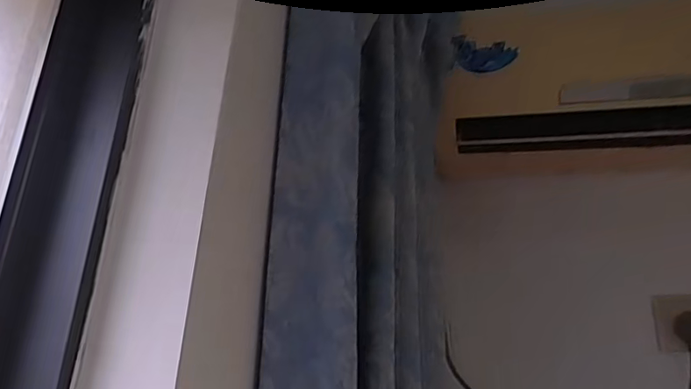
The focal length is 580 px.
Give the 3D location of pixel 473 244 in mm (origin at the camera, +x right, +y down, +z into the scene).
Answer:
(263, 104, 1201)

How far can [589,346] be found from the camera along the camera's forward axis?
3.344 ft

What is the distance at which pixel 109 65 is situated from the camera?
46.9 centimetres

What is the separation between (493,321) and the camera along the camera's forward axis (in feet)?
3.910

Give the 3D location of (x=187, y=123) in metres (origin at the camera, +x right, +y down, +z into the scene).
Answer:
(-0.124, -0.055, 0.457)

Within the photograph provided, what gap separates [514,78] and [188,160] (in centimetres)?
63.1

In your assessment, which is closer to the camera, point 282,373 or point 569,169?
point 282,373

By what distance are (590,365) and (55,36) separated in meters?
0.953

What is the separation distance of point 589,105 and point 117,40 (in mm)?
708

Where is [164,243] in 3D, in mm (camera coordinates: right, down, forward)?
(-131, 35, 421)

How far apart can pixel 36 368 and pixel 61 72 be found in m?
0.225

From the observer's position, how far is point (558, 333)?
108.0cm

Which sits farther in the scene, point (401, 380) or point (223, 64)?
point (401, 380)

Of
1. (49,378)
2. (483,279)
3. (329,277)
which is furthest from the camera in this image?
(483,279)

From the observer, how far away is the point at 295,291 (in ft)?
1.652

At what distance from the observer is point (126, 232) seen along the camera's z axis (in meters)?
0.437

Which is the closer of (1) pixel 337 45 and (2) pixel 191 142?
(2) pixel 191 142

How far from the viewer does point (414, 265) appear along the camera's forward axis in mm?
631

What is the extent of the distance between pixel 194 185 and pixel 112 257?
0.080 meters

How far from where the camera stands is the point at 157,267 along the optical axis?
0.415 m

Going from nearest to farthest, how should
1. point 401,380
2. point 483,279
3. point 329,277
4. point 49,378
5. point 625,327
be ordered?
point 49,378 → point 329,277 → point 401,380 → point 625,327 → point 483,279

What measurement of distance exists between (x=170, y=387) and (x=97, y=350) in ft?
0.219

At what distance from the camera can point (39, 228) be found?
0.421 m
